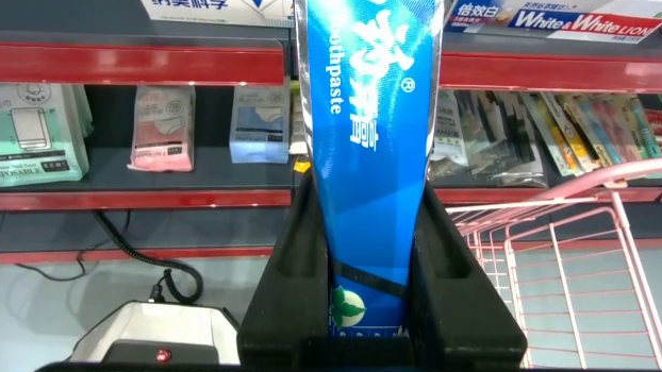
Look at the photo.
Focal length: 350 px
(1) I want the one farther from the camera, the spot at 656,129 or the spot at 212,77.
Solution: the spot at 656,129
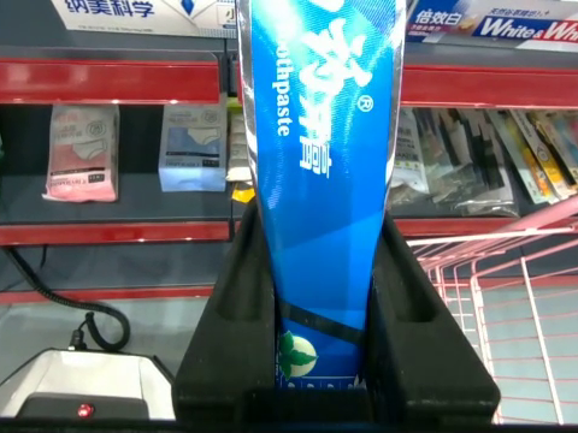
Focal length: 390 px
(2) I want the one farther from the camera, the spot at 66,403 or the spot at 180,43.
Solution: the spot at 66,403
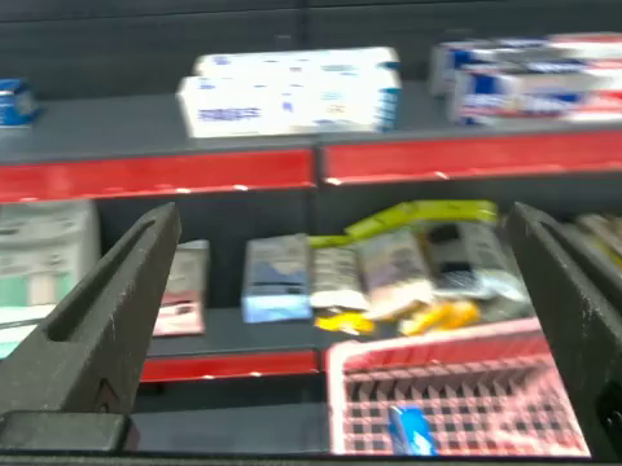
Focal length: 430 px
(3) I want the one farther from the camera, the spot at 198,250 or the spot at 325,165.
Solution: the spot at 198,250
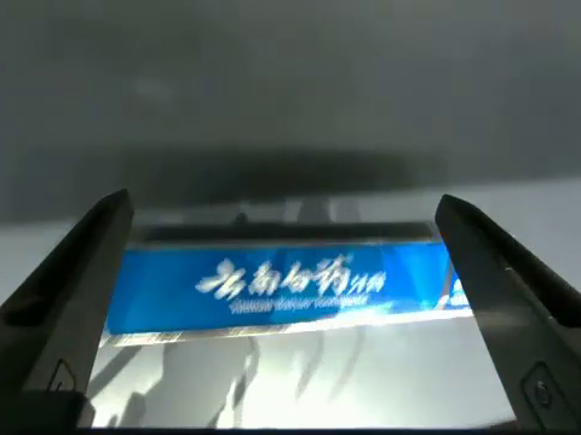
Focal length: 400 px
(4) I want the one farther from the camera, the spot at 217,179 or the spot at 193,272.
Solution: the spot at 217,179
